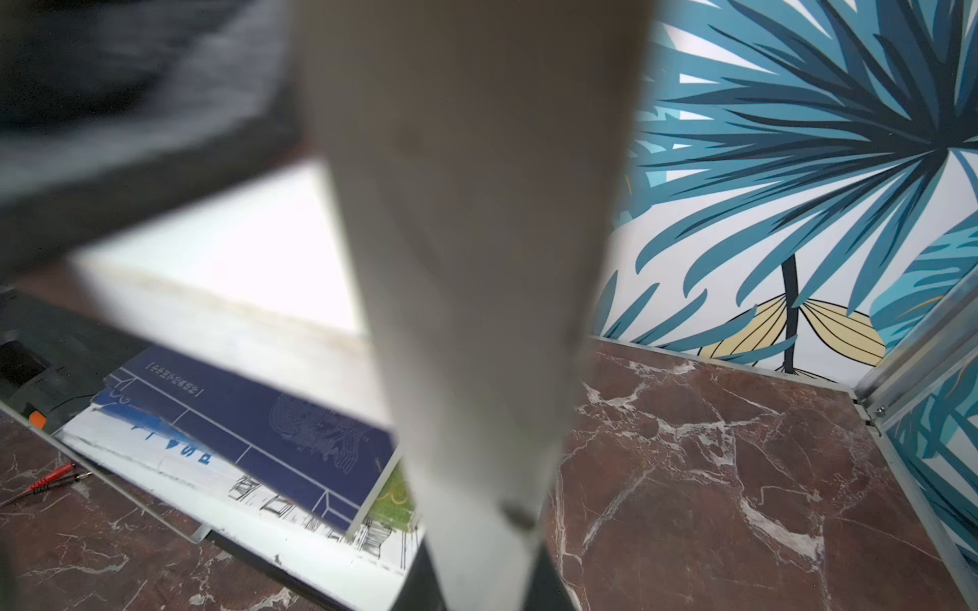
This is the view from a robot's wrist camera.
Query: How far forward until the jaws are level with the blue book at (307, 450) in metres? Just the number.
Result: 0.060
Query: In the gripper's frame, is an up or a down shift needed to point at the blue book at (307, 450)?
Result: down
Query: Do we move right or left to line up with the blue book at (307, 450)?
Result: left
